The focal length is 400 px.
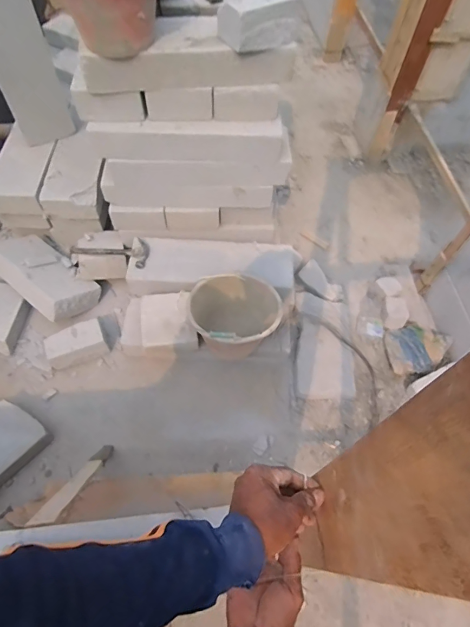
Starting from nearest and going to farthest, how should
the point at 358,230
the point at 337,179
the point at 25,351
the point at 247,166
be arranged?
the point at 247,166 → the point at 25,351 → the point at 358,230 → the point at 337,179

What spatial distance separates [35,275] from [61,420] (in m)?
0.548

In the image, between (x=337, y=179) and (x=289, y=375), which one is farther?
(x=337, y=179)

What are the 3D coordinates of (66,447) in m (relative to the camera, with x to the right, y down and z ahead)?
(-0.580, 0.462, 1.376)

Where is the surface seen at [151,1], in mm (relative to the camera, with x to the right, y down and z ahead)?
(-217, -810, 1035)

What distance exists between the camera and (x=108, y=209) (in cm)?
156.1

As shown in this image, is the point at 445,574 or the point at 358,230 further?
the point at 358,230

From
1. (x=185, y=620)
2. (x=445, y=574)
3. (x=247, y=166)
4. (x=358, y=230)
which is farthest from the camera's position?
(x=358, y=230)

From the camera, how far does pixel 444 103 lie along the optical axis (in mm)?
1959

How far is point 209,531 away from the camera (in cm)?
36.4

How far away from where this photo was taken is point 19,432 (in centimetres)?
129.1

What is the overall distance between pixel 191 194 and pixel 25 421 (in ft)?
3.179

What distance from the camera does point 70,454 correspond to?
1362mm

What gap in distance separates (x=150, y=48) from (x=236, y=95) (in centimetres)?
28.2

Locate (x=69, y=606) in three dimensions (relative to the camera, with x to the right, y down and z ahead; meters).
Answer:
(-0.119, 0.211, 0.287)

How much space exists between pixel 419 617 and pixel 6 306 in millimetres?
1762

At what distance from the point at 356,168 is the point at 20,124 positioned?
1.636 metres

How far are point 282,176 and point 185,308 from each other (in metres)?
0.587

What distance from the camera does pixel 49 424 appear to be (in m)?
1.418

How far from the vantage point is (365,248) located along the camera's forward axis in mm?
1845

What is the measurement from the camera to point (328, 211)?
200.7 cm

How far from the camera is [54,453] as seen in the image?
136.8 centimetres

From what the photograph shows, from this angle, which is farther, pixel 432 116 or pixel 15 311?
pixel 432 116
